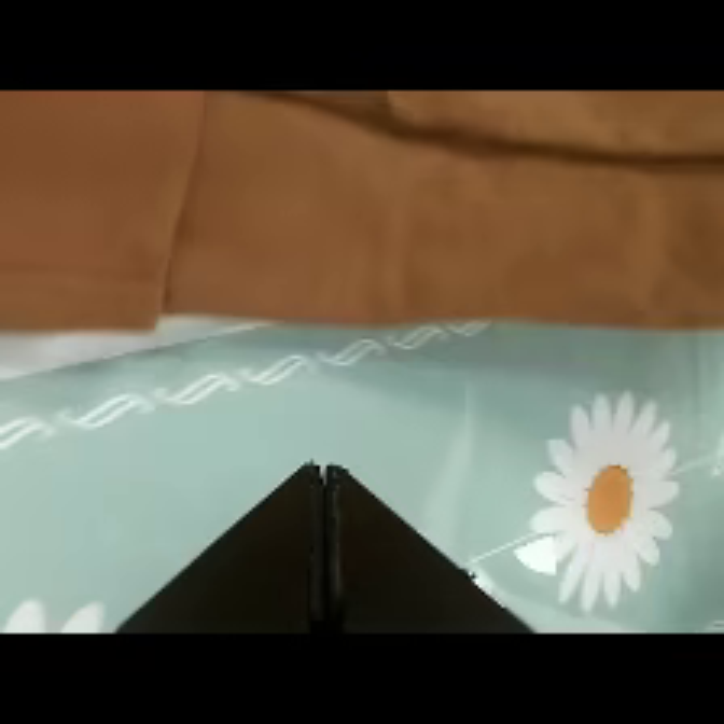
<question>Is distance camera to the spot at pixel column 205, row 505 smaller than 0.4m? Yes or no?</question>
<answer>yes</answer>
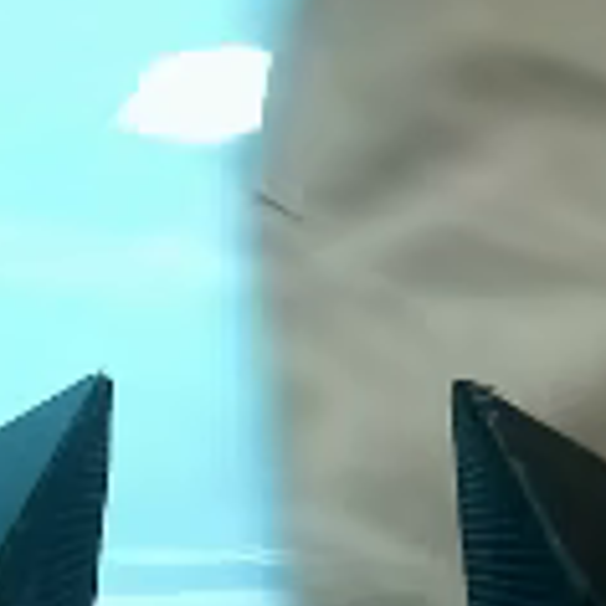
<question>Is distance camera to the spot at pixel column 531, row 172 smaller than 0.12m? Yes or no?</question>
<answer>no</answer>
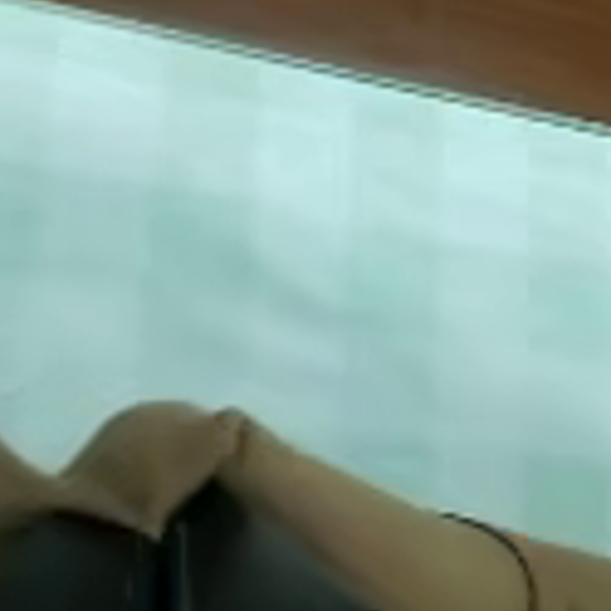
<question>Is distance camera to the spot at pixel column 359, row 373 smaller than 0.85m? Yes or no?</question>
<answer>yes</answer>
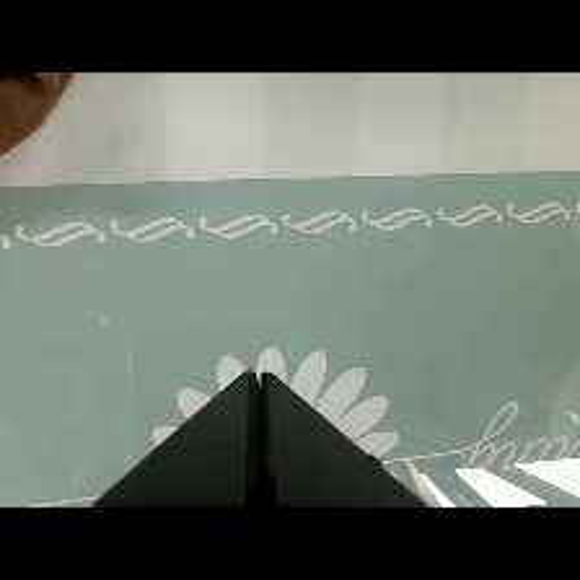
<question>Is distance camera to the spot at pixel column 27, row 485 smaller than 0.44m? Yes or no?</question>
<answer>yes</answer>
